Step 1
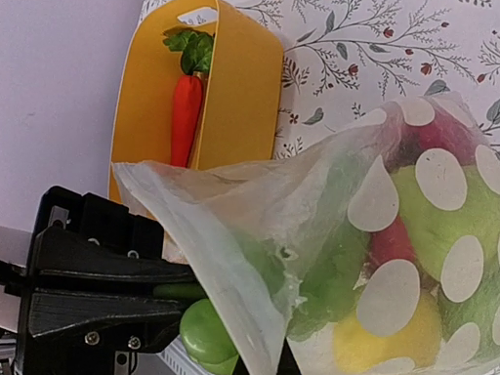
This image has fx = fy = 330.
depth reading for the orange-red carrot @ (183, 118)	18.2 inches.
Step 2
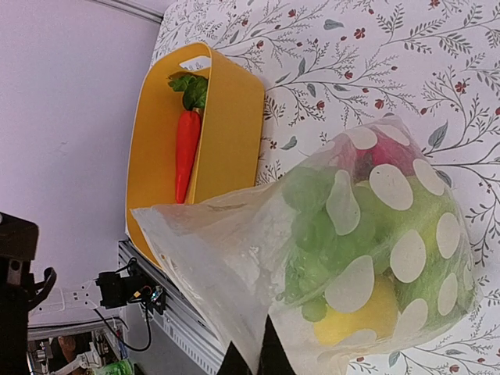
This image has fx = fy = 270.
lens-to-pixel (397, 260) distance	6.1 inches.
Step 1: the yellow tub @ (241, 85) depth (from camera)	12.3 inches.
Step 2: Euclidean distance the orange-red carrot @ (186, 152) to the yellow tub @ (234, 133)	6.7 inches.
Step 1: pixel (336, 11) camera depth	12.6 inches.
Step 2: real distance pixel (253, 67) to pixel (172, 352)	25.4 inches.
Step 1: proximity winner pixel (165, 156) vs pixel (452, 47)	Pixel (452, 47).
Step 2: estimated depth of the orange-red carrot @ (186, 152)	18.3 inches.
